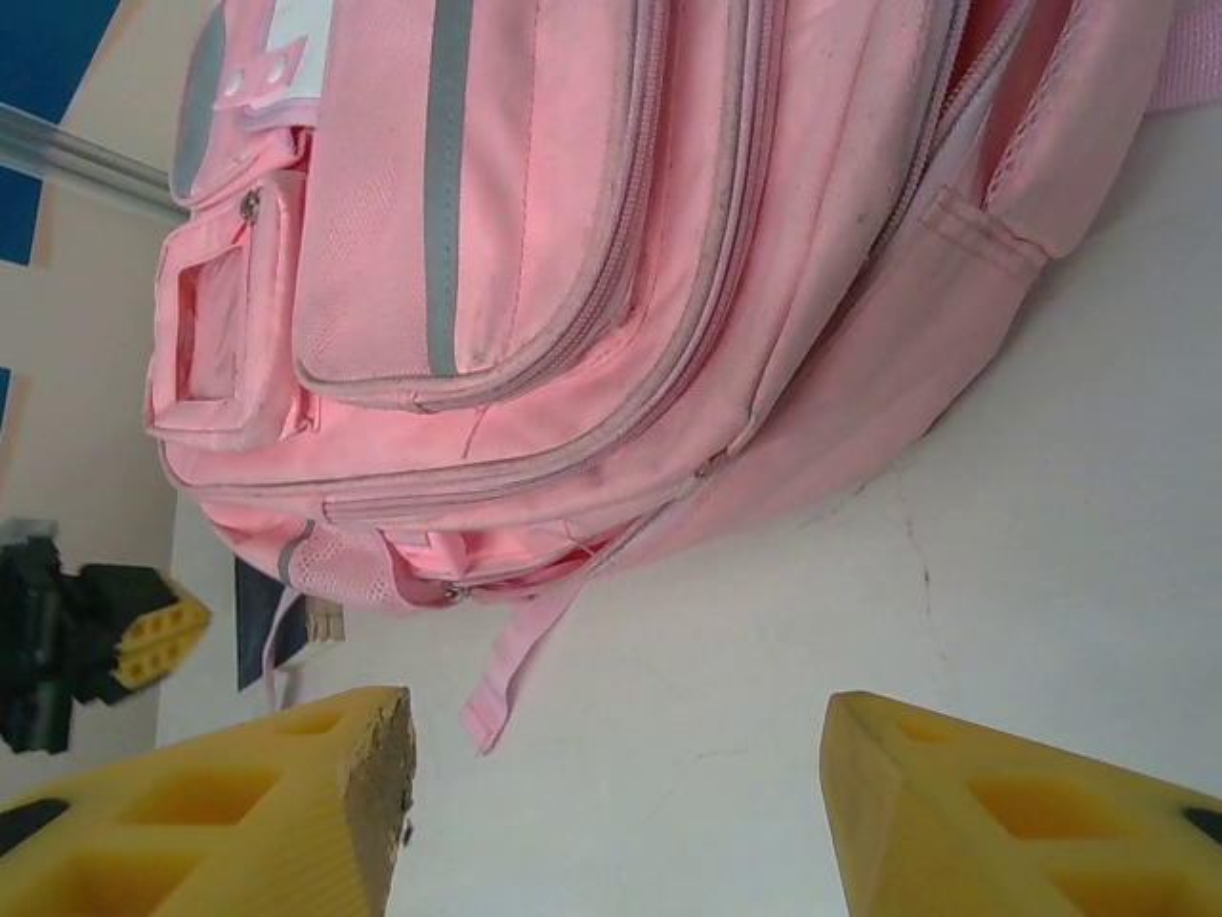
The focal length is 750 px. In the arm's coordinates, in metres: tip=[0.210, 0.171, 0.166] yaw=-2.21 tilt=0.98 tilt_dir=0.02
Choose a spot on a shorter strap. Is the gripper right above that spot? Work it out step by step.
Shorter strap: at (501, 669)
Where the gripper would land: (998, 686)
Gap right in the image ≈ -0.209 m
Gap up in the image ≈ 0.000 m
Image right, in the arm's axes = (cos(yaw), sin(yaw)) = (cos(-2.21), sin(-2.21)) = (-0.597, -0.803)
Image up, in the arm's axes = (-sin(yaw), cos(yaw)) = (0.803, -0.597)
Move = gap right · image right + gap up · image up = -0.209 · (-0.597, -0.803) + 0.000 · (0.803, -0.597) = (0.125, 0.168) m
New position = tip + move = (0.210, 0.171) + (0.125, 0.168) = (0.335, 0.339) m
Distance to move = √(0.125² + 0.168²) = 0.209 m
Lined up (within 0.02 m)? 0.209 ≥ 0.02, so no
